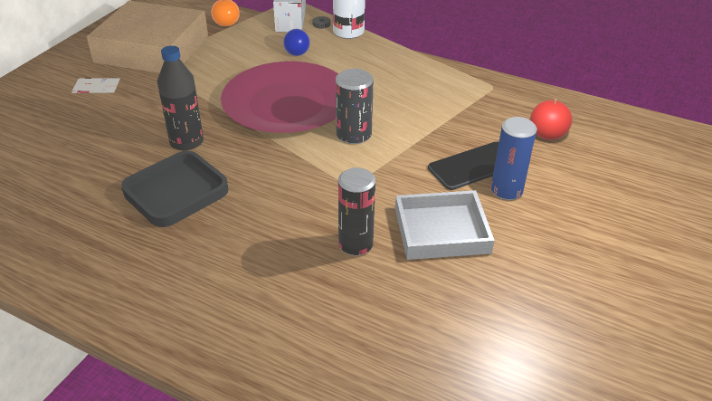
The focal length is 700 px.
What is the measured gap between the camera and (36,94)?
4.559 feet

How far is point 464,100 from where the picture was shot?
1.385m

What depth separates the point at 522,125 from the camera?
1.094 m

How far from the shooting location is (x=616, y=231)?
1.113 metres

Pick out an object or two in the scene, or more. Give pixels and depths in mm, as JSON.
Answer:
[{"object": "can", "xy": [513, 157], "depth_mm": 1104}, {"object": "card", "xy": [96, 85], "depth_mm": 1415}, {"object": "plate", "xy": [281, 97], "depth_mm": 1382}, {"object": "bottle", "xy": [179, 101], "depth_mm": 1190}]

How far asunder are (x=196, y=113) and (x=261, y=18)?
0.495m

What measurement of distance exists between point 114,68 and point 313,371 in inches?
34.46

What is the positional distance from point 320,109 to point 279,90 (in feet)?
0.362

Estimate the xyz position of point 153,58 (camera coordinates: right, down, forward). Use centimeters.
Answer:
(-41.5, -29.1, 143.1)

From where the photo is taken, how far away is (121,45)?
1432mm

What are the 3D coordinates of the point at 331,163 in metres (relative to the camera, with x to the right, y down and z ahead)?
(-0.043, -0.065, 1.233)

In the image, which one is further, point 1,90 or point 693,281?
point 1,90

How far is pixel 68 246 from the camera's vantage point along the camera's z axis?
1072 mm

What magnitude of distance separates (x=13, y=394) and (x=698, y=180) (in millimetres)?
1638

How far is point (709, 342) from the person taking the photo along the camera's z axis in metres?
0.953

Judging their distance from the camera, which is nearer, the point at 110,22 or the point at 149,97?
the point at 149,97

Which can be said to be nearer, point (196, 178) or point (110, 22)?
point (196, 178)

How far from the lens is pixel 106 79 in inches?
56.44
